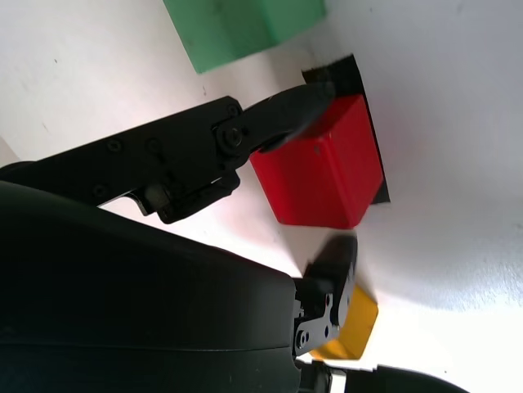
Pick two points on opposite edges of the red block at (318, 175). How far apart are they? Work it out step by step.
Physical size ≈ 6.0 cm
Endpoints: (268, 198), (376, 149)
Size in the image = √((376 − 268)² + (198 − 149)²) = 119 px
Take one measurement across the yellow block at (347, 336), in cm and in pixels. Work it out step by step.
Physical size ≈ 5.2 cm
Endpoints: (332, 359), (373, 300)
Size in the image = √((373 − 332)² + (359 − 300)²) = 72 px
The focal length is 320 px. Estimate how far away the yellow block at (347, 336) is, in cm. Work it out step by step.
Depth = focal length × physical size ÷ size in the image = 320 × 5.2 ÷ 72 = 23.1 cm
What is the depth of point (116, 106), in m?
0.282
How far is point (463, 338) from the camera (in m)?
0.219
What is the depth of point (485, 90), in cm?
13.0
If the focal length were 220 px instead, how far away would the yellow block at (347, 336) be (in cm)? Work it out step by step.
Depth = focal length × physical size ÷ size in the image = 220 × 5.2 ÷ 72 = 15.9 cm
